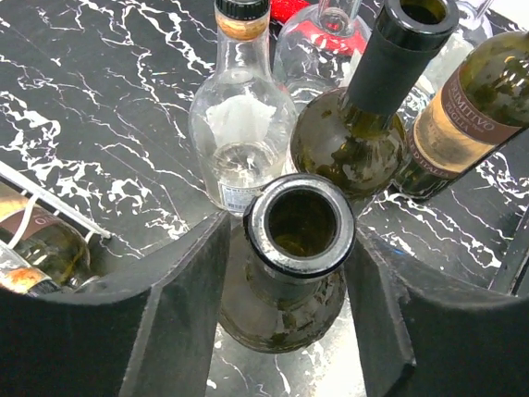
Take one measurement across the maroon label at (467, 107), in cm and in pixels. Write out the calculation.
Real size ≈ 6.5 cm
Edge pixels: (444, 85), (503, 142)
Apparent size = √((503 − 444)² + (142 − 85)²) = 82 px
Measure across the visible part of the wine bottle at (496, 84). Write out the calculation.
Real size ≈ 6.9 cm
Edge pixels: (473, 52), (527, 127)
Apparent size = √((527 − 473)² + (127 − 52)²) = 92 px
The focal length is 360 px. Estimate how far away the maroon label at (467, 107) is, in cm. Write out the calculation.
Distance from the camera = focal length × real size / apparent size = 360 × 6.5 / 82 = 28.5 cm
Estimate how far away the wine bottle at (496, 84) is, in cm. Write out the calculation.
Distance from the camera = focal length × real size / apparent size = 360 × 6.9 / 92 = 27.0 cm
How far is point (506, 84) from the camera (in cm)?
25.2
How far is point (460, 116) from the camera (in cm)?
28.7
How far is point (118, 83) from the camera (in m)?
0.446
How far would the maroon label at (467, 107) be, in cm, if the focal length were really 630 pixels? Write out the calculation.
Distance from the camera = focal length × real size / apparent size = 630 × 6.5 / 82 = 49.9 cm
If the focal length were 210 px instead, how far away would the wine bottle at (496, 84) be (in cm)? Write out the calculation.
Distance from the camera = focal length × real size / apparent size = 210 × 6.9 / 92 = 15.8 cm
